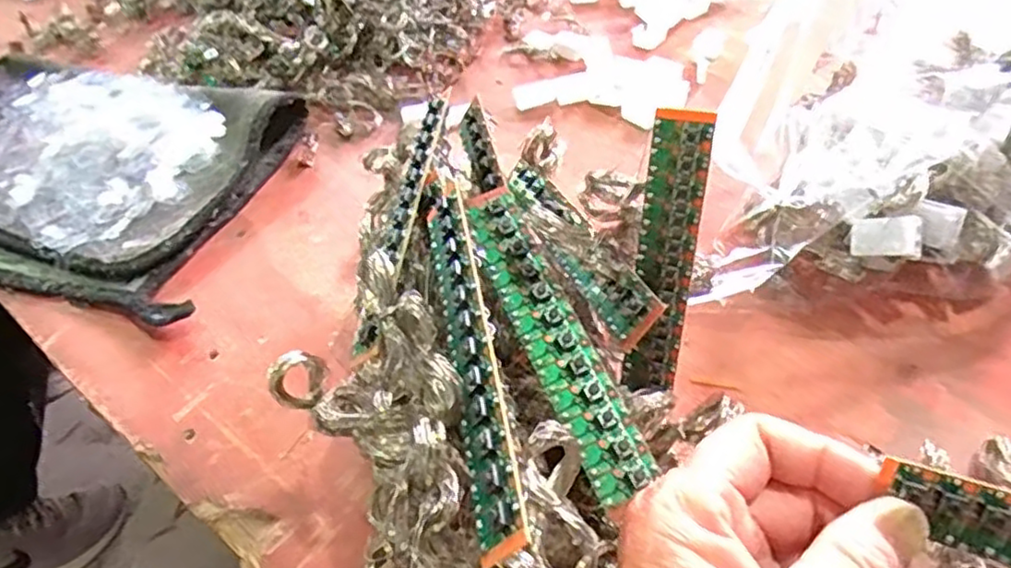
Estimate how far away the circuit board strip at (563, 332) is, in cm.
23.5
